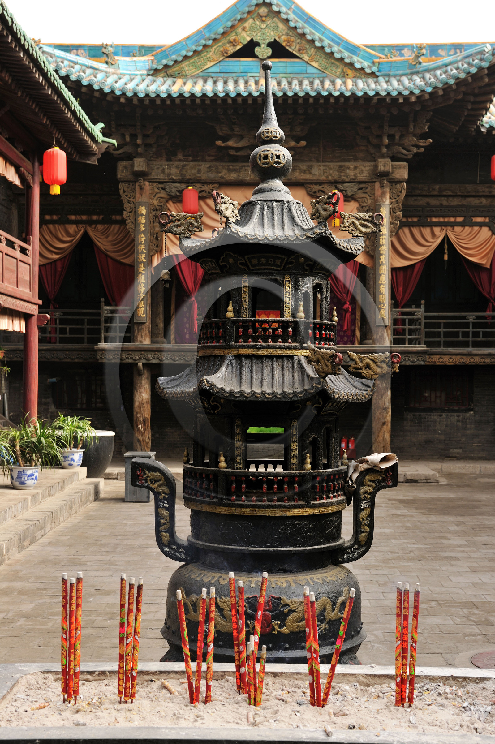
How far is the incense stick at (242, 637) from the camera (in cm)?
315.0
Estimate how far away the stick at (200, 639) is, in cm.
305.0
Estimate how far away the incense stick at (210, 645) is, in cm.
297.9
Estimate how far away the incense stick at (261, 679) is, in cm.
296.7
